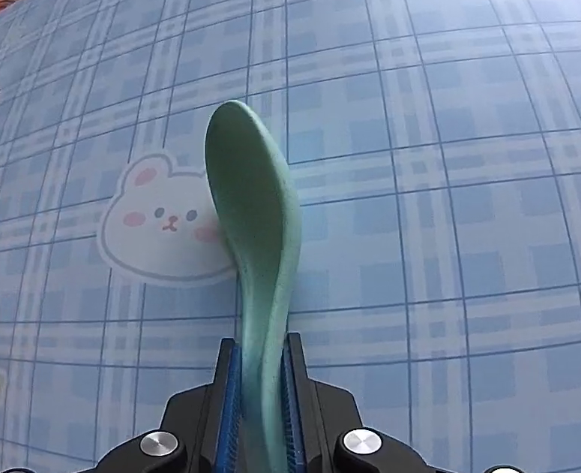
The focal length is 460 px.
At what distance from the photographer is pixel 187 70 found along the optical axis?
0.189m

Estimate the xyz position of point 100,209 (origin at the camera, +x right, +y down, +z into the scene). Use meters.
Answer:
(-0.076, -0.011, 0.174)

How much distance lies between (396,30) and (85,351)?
6.61 inches

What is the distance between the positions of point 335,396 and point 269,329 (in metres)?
0.027

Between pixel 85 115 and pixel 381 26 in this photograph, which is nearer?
pixel 381 26

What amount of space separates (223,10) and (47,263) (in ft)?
0.457

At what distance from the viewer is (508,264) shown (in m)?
0.121

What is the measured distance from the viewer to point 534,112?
13.5 cm

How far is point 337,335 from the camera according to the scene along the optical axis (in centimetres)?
12.9

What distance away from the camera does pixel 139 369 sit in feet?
0.469

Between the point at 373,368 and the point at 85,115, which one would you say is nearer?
the point at 373,368

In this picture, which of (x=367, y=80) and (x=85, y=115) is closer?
(x=367, y=80)

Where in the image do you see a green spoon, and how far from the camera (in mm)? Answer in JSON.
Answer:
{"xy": [259, 195], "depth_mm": 130}

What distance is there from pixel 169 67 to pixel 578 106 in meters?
0.168

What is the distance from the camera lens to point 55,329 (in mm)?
159

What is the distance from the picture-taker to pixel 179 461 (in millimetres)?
71

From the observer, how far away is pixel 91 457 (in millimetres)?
135

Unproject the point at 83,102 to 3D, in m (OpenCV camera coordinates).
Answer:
(-0.101, -0.067, 0.206)
